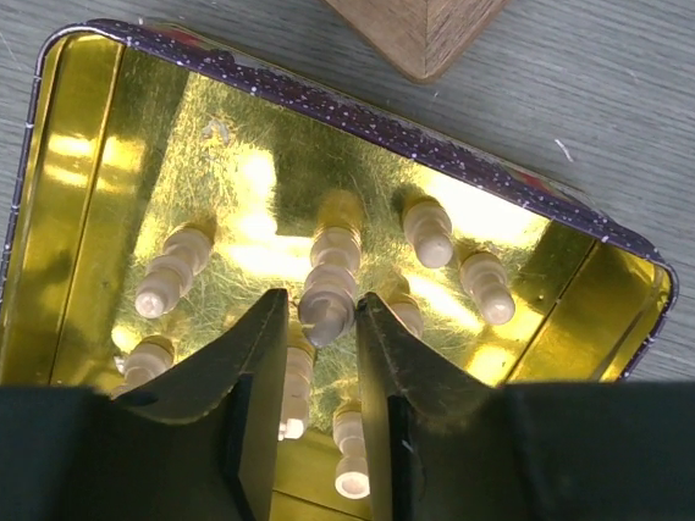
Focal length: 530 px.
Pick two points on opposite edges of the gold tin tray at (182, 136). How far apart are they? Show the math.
True span ≈ 16.1 cm
Edge pixels: (14, 201), (636, 234)
Apparent span = √((636 - 14)² + (234 - 201)²) = 623 px
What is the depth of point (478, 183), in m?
0.127
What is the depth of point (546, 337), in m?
0.196
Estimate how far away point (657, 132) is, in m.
0.173
